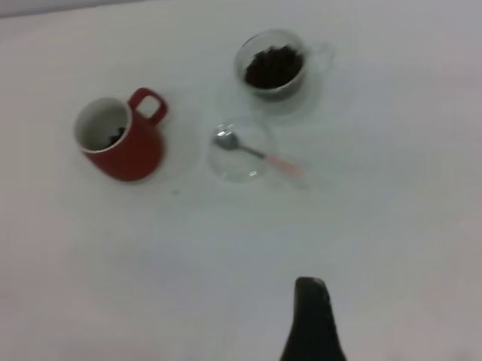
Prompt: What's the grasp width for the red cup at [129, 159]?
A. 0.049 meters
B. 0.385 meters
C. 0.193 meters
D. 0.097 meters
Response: D

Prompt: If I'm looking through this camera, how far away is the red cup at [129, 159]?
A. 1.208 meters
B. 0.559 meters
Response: B

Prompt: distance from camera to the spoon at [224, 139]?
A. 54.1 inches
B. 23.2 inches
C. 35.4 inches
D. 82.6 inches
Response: B

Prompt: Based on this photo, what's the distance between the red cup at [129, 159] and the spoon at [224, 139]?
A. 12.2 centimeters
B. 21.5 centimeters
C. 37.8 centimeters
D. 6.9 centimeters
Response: A

